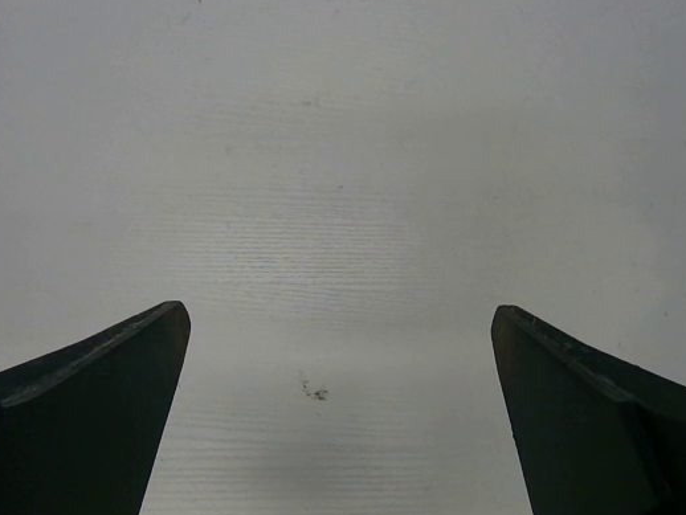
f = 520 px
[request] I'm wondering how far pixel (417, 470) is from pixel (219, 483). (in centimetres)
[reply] Just about 11.8 cm.
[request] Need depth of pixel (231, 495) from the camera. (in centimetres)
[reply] About 30.3 cm.
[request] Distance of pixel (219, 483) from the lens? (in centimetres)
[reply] Estimated at 30.3 cm.
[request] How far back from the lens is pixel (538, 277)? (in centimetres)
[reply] Depth: 32.9 cm.
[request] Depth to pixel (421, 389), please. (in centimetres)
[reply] Pixel (421, 389) sits about 31.6 cm away.
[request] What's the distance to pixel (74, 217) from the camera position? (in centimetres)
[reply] I'd estimate 31.8 cm.
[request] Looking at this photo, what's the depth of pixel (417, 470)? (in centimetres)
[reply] Its depth is about 31.0 cm.
